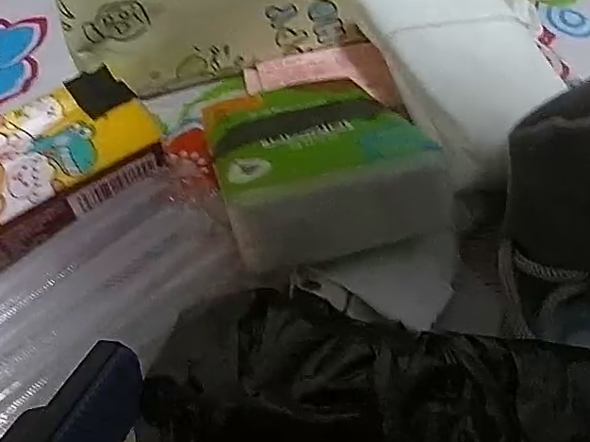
Query: Which side of the green tissue pack @ <325, 173> is the midpoint between the yellow cartoon pack @ <42, 164> and the green tissue pack @ <325, 173>, left or right?
Result: left
Query: To narrow the gap between the yellow cartoon pack @ <42, 164> and the green tissue pack @ <325, 173> by nudging only the green tissue pack @ <325, 173>, which side of the green tissue pack @ <325, 173> do you touch, right or left, in the camera's view?
Result: right
